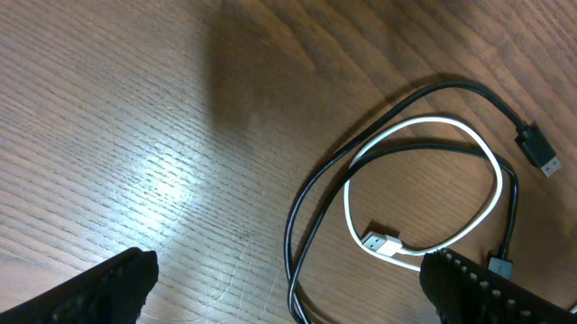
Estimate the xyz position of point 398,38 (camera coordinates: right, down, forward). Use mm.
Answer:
(62, -71, 167)

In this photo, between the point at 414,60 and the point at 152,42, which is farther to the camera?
the point at 414,60

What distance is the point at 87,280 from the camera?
7.0cm

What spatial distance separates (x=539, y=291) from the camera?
9.61 inches

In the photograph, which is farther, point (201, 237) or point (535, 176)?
point (535, 176)

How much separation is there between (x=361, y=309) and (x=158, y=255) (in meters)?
0.15

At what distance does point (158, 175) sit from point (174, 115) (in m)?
0.04

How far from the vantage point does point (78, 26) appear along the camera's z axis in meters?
0.14

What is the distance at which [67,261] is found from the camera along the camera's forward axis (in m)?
0.18

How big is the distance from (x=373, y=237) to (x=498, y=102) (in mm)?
119

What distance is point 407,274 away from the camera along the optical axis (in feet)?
0.71

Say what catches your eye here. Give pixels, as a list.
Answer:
- black cable [301,192]
- white cable [430,120]

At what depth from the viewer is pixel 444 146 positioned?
0.19 meters

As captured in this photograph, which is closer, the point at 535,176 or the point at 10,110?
the point at 10,110

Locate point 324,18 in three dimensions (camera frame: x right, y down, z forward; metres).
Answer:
(0.018, -0.078, 0.158)

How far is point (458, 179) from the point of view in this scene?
0.657ft

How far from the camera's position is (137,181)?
0.556ft

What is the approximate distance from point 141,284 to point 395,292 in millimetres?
191
